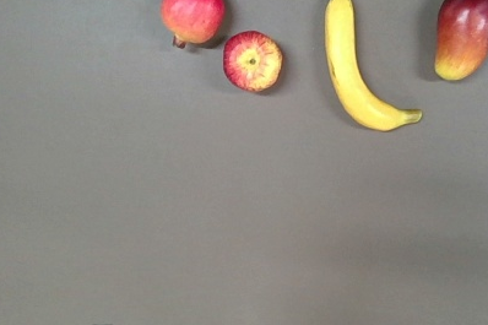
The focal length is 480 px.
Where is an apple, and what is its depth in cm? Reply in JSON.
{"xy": [251, 54], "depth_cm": 56.3}
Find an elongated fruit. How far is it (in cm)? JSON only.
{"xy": [470, 7], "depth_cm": 54.3}
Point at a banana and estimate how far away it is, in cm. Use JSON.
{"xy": [374, 113], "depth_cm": 59.4}
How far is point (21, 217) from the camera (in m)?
0.688
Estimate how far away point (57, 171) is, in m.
0.672
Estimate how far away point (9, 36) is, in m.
0.643
